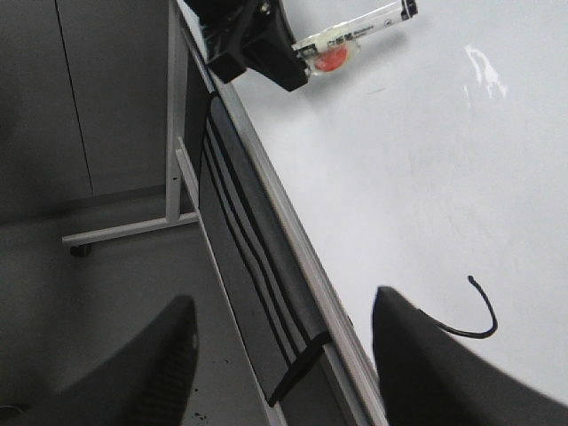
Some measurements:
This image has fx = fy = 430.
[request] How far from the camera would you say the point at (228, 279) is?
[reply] The camera is 73.1 centimeters from the point at (228, 279).
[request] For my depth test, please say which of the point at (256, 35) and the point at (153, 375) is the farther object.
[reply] the point at (256, 35)
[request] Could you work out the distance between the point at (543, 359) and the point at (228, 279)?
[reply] Around 53.6 centimeters.
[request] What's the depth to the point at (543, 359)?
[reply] Estimated at 25.8 centimeters.
